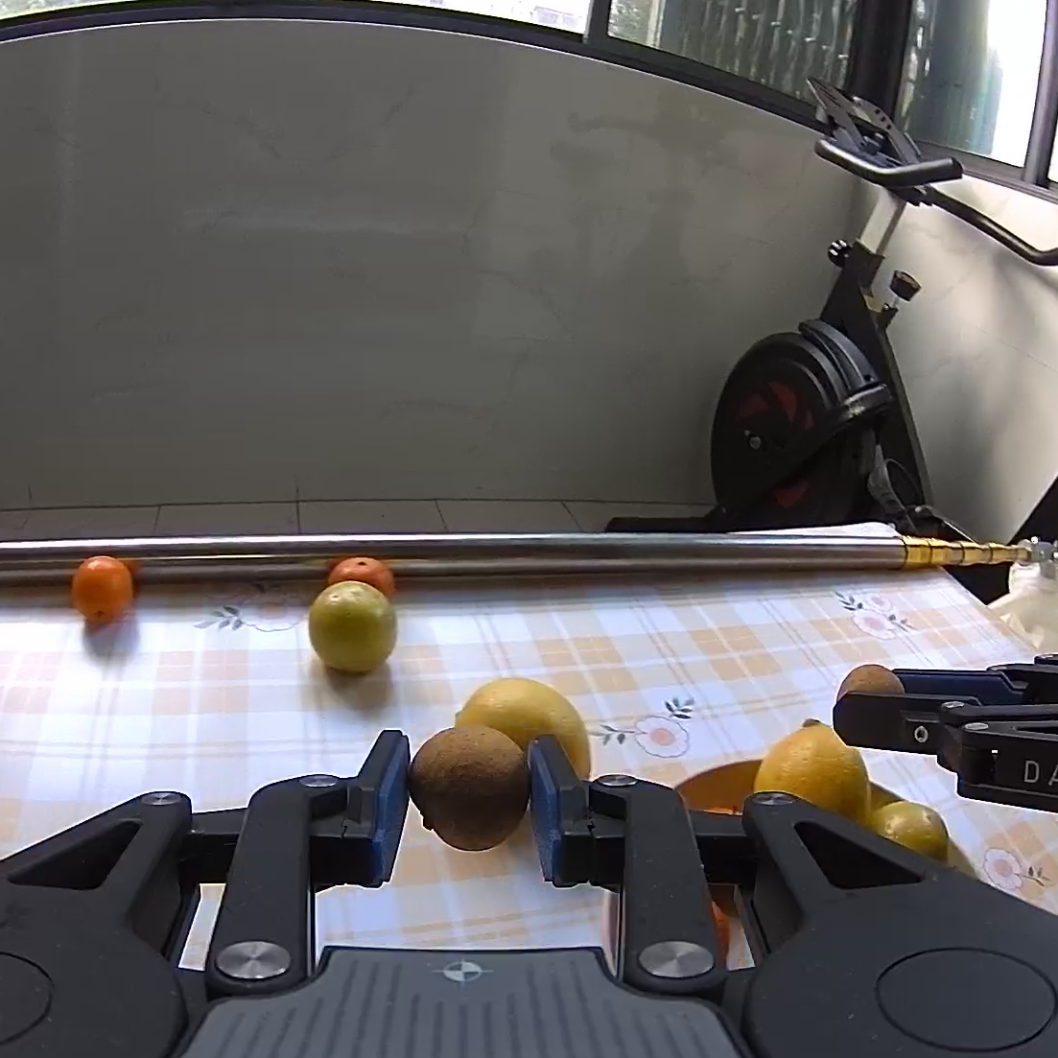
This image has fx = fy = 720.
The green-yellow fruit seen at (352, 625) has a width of 0.04 m.
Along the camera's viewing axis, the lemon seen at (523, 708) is 0.29 m out.
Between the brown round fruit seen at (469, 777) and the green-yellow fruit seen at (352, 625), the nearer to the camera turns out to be the brown round fruit.
